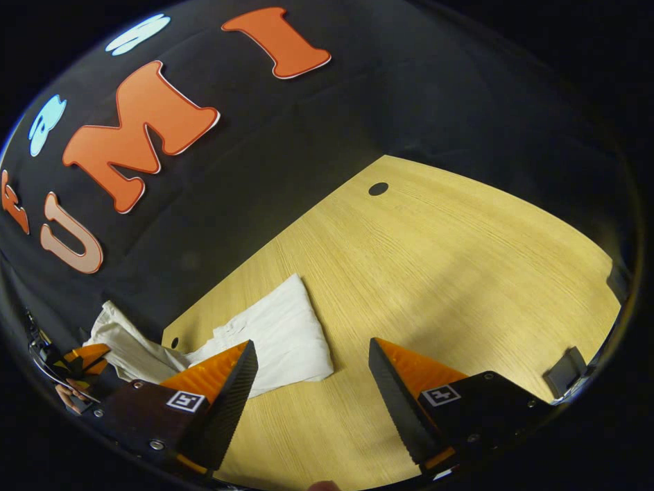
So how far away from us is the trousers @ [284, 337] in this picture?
34.5 cm
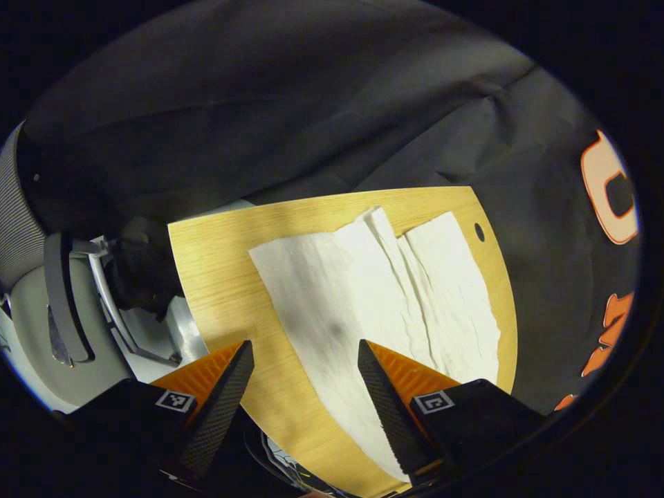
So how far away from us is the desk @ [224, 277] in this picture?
17.8 cm
